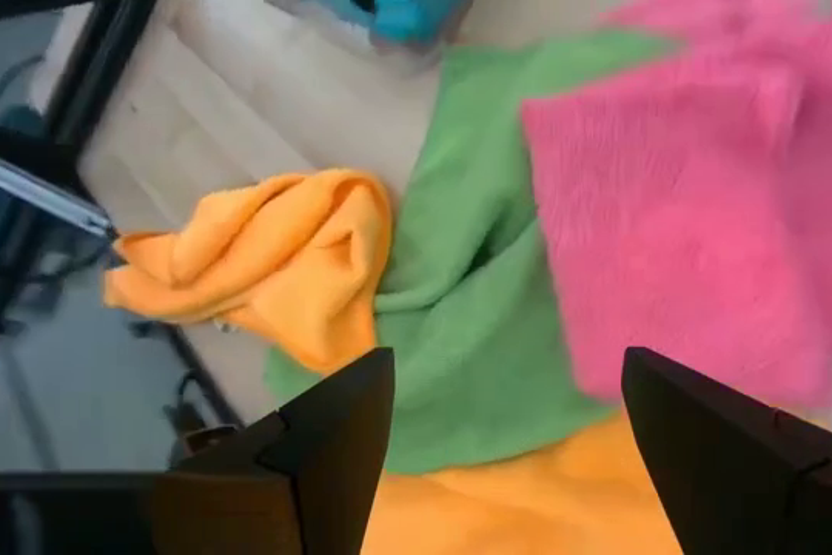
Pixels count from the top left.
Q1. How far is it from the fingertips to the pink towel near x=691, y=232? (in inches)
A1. 6.0

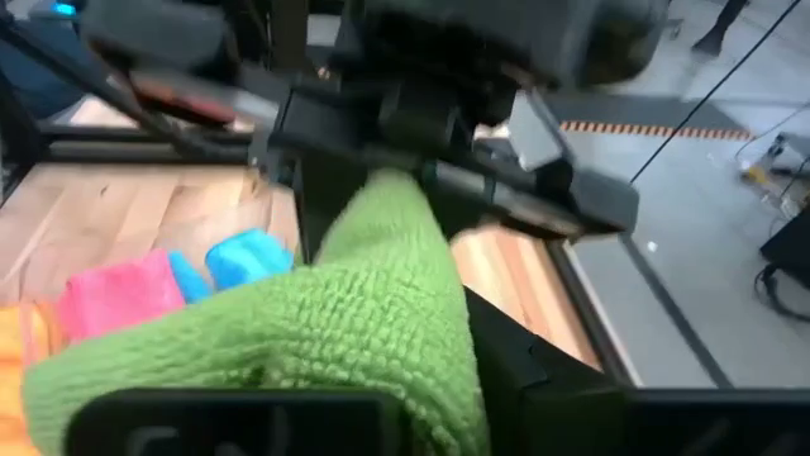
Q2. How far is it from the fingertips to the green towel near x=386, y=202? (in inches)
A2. 1.2

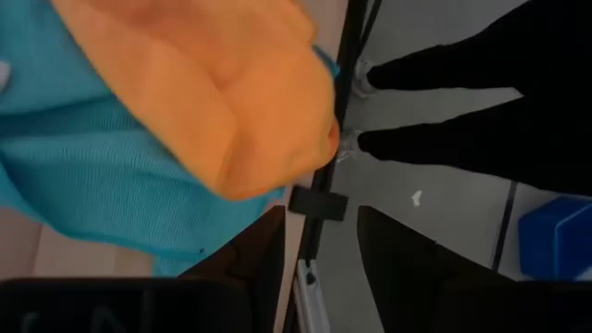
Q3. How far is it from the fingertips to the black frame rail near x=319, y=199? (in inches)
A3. 6.7

